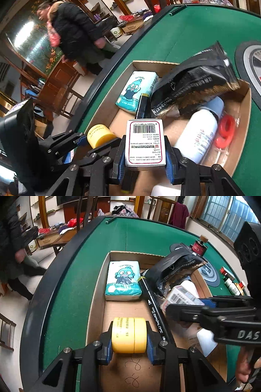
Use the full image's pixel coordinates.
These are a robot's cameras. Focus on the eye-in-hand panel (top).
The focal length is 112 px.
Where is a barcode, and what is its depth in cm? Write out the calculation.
Position in the image: (144, 129)
Edge pixels: (133, 128), (155, 128)
Apparent span = 155 - 133 = 22 px
Actual span ≈ 2.0 cm
Depth = focal length × actual span / apparent span = 112 × 2.0 / 22 = 10.2 cm
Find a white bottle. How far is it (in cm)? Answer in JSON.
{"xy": [198, 134], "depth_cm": 9.4}
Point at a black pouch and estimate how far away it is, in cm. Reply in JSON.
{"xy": [192, 85], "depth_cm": 9.4}
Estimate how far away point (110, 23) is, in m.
1.236
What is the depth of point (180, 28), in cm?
24.8
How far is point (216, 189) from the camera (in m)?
0.043
